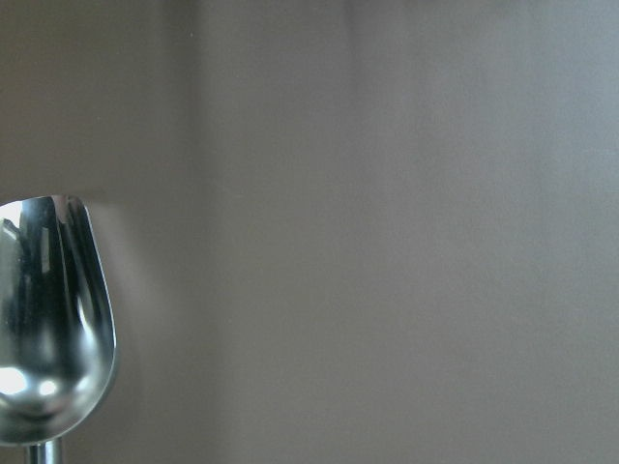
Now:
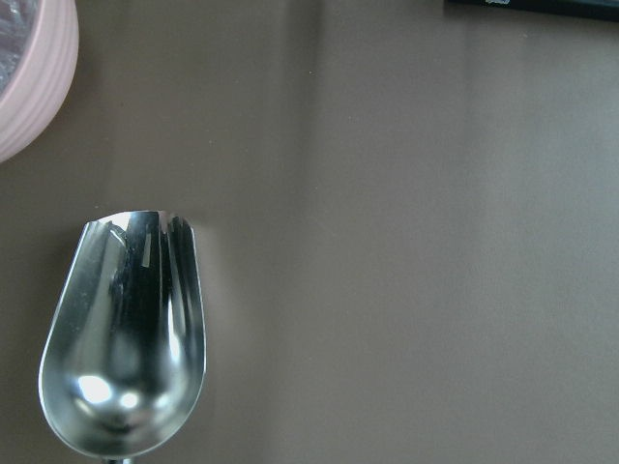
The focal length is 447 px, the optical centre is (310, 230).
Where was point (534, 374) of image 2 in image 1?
[447, 305]
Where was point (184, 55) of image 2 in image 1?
[57, 32]
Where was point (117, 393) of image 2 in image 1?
[34, 383]
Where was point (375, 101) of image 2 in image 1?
[261, 57]
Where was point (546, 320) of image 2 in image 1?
[453, 251]
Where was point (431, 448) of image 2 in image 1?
[359, 388]
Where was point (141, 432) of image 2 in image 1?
[64, 416]
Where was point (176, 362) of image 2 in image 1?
[92, 347]
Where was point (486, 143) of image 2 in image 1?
[375, 86]
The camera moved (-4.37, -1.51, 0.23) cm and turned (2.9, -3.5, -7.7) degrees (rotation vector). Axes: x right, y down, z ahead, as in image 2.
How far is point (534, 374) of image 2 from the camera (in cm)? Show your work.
Same point in image 1: (447, 305)
Lens distortion: small
Corrected for the turn = (447, 305) rotated by (-2.9, 3.5, 7.7) degrees = (466, 350)
Disparity in x = 466 - 534 = -68 px
Pixels from centre = 466 - 310 = 156 px
Depth = (focal length * move right - pixels from centre * move ahead) / disparity = (447 * (-4.37) - 156 * 0.23) / (-68) = (-1953.39 - 35.88) / (-68) = -1989.27 / (-68) = 29.3 cm
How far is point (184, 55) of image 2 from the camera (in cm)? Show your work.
Same point in image 1: (57, 32)
Lens distortion: small
Corrected for the turn = (57, 32) rotated by (-2.9, 3.5, 7.7) degrees = (122, 35)
Disparity in x = 122 - 184 = -62 px
Pixels from centre = 122 - 310 = -188 px
Depth = (focal length * move right - pixels from centre * move ahead) / disparity = (447 * (-4.37) - (-188) * 0.23) / (-62) = (-1953.39 - (-43.24)) / (-62) = -1910.15 / (-62) = 30.8 cm
